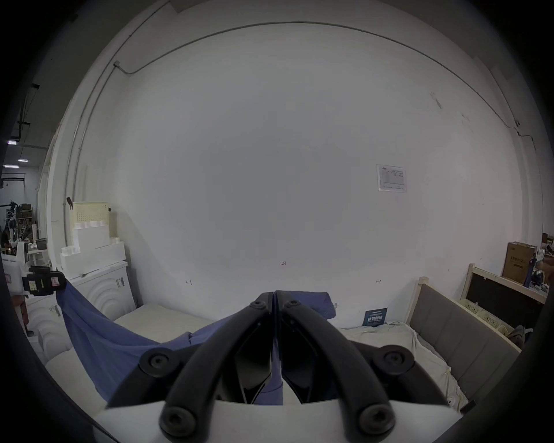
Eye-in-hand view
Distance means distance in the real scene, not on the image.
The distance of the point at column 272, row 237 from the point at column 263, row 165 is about 412 mm.
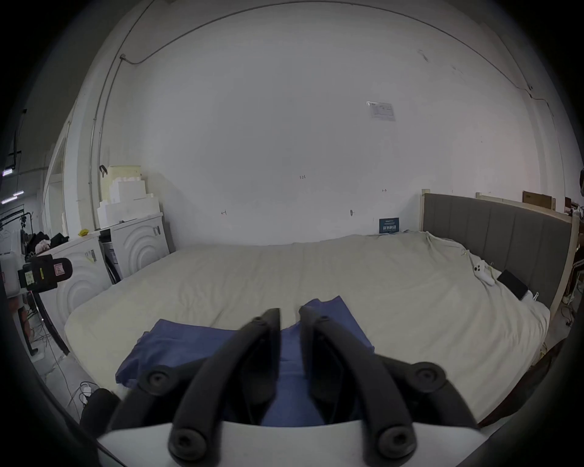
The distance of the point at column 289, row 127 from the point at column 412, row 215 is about 1183 mm.
